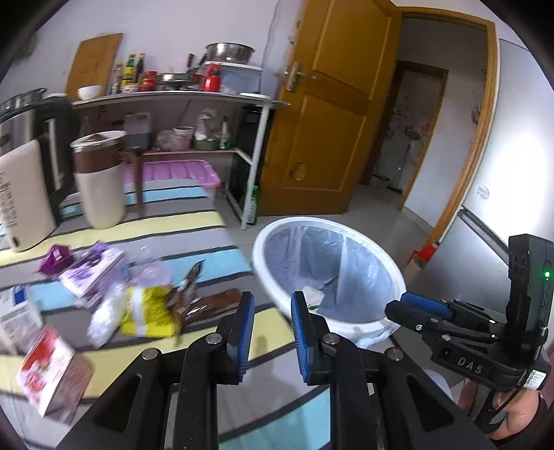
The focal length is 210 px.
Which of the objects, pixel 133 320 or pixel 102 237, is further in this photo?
pixel 102 237

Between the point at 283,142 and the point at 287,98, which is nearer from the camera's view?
the point at 287,98

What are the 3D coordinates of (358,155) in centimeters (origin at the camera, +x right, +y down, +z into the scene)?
(61.9, -63.9, 139.7)

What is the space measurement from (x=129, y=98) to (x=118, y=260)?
0.853 metres

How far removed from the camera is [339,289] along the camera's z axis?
411 mm

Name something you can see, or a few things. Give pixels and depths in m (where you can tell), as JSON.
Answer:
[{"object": "brown wrapper", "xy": [215, 305], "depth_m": 0.198}, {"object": "striped tablecloth", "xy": [194, 225], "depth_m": 0.310}, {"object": "purple carton", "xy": [93, 273], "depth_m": 0.151}, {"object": "cream canister", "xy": [100, 180], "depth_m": 0.208}, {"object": "red-and-white carton", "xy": [45, 367]}, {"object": "yellow packet", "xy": [149, 311], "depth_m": 0.158}]

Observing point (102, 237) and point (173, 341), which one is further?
point (102, 237)

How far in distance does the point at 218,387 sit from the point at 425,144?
2.707 meters

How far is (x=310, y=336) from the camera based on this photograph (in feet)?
0.263

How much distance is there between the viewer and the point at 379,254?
0.355 m

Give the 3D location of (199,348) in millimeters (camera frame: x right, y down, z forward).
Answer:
(-28, 40, 69)

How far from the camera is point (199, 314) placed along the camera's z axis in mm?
188

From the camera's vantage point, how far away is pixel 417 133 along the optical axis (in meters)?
2.675

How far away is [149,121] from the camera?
0.849 metres

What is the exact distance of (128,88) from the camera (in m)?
0.677

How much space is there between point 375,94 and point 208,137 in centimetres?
116.8

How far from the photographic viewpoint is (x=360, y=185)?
2.672 metres

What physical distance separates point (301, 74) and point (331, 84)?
226 mm
